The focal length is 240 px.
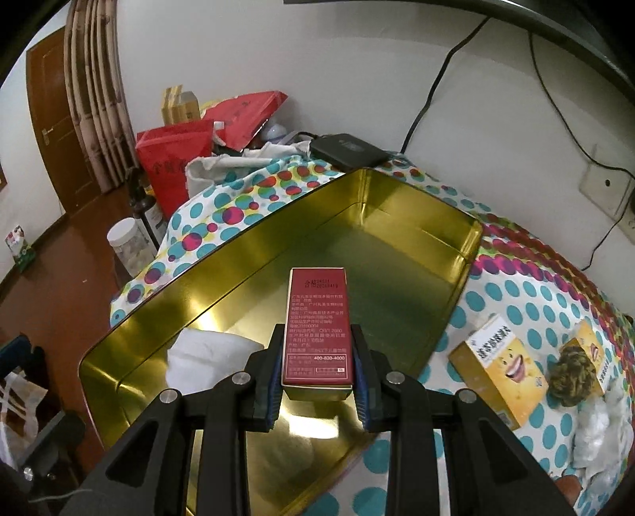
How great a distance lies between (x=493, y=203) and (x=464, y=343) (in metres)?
0.303

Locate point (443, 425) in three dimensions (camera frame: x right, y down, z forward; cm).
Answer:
(4.3, 5.3, 6.3)

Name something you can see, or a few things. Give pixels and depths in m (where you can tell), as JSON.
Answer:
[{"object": "cloth roll", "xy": [206, 357], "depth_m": 0.121}, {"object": "yellow carton", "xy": [496, 365], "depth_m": 0.132}, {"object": "brown knotted ball", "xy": [572, 369]}, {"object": "red box", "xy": [318, 330], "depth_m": 0.104}]

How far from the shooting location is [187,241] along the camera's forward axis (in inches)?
10.02

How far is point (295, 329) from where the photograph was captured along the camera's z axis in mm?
105

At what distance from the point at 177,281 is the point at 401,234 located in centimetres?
22.9

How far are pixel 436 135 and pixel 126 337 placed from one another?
474mm

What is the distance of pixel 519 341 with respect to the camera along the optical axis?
0.142m

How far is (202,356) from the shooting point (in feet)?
0.400

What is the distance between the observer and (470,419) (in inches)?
2.08

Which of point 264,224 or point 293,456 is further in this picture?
point 264,224

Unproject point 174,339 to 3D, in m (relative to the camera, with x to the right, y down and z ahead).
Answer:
(-0.118, 0.057, 0.172)

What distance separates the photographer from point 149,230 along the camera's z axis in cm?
38.9

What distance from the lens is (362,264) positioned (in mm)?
237

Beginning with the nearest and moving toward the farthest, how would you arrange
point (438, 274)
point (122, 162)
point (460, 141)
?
1. point (438, 274)
2. point (460, 141)
3. point (122, 162)

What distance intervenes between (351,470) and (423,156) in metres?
0.443

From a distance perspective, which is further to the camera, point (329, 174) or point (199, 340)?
point (329, 174)

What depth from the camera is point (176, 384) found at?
11.4cm
